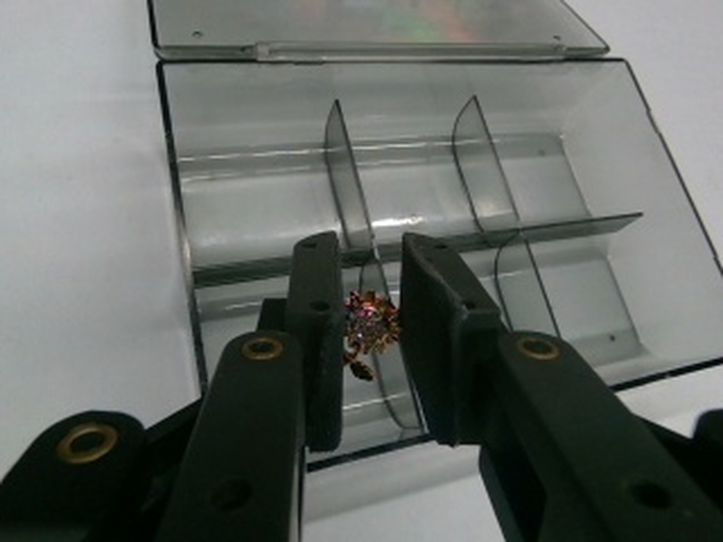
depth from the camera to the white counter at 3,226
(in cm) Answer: Its depth is about 15.5 cm.
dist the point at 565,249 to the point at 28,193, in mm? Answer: Straight line: 210 mm.
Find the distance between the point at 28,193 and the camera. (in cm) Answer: I'd say 16.0 cm.
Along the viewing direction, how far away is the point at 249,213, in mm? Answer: 180 mm or so.
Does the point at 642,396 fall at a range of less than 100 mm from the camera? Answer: no
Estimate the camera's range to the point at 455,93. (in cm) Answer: Around 20.5 cm.
